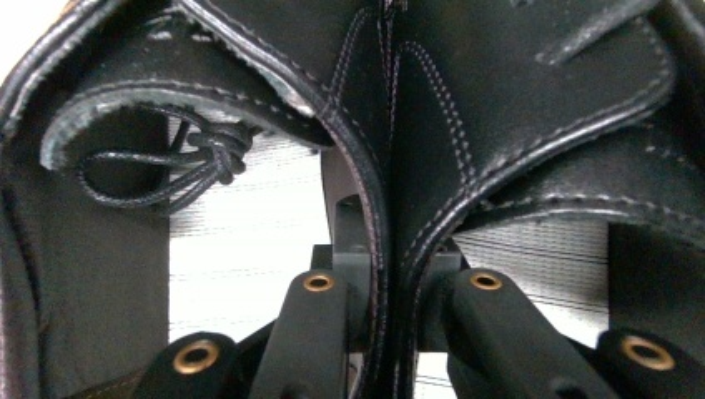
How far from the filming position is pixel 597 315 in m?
0.204

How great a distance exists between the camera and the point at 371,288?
0.079 meters

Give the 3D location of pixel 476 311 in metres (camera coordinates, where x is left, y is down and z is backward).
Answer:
(-0.022, 0.020, -0.065)

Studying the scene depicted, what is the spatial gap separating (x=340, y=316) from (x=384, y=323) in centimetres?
1.9

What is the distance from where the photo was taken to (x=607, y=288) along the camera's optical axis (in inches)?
8.08

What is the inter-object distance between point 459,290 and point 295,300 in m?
0.032

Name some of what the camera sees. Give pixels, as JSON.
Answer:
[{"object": "shoes", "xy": [466, 150]}, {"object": "knotted lace", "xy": [208, 150]}]

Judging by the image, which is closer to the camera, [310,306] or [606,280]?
[310,306]

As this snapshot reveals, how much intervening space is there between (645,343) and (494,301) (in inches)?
0.91

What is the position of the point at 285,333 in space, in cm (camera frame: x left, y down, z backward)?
(1.1, 2.2, -6.0)

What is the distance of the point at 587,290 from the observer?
0.675 ft

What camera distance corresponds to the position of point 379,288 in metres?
0.078

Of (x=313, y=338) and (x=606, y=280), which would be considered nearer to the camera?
(x=313, y=338)

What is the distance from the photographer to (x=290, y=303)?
0.068 m

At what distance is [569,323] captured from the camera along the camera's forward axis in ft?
0.673

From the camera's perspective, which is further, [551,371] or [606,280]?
[606,280]

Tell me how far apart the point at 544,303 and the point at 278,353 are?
0.651 feet

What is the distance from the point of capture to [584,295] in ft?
0.675
